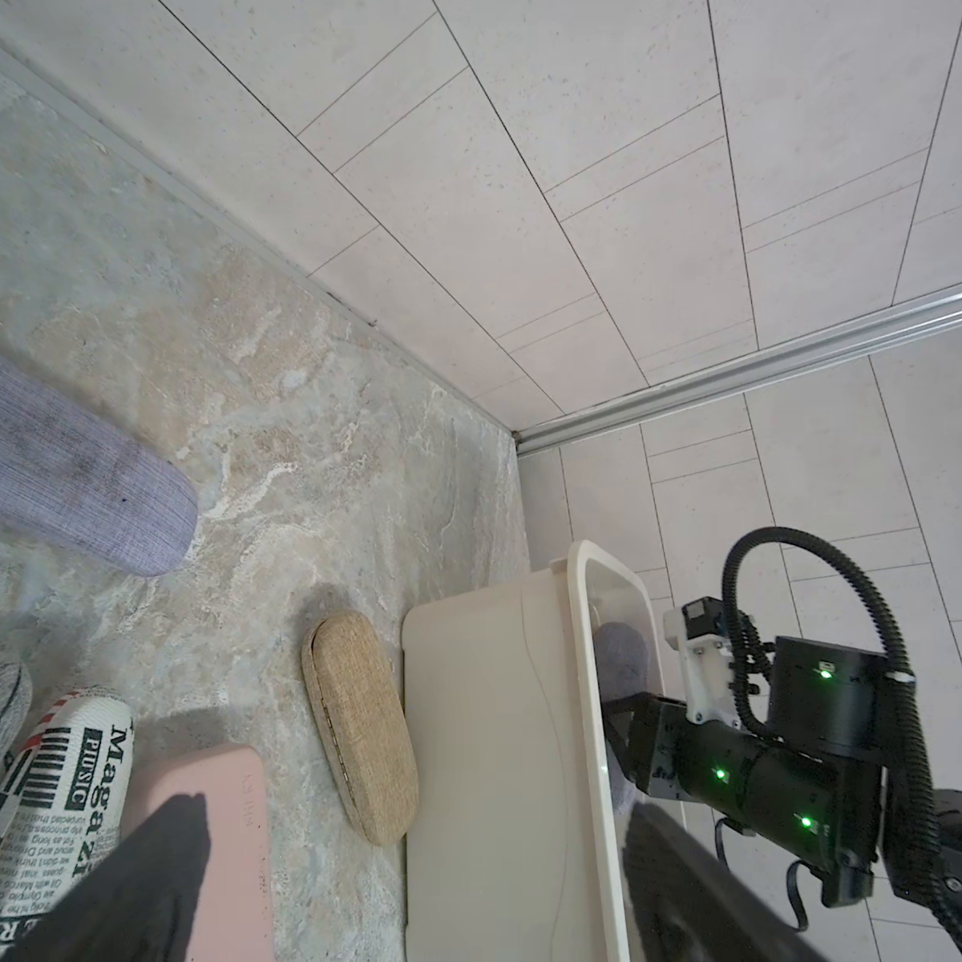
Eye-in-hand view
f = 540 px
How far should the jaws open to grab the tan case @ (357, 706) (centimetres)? approx. 6.1 cm
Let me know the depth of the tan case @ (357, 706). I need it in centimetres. approx. 36.3 cm
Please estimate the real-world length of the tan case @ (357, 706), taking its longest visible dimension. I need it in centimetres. approx. 15.6 cm
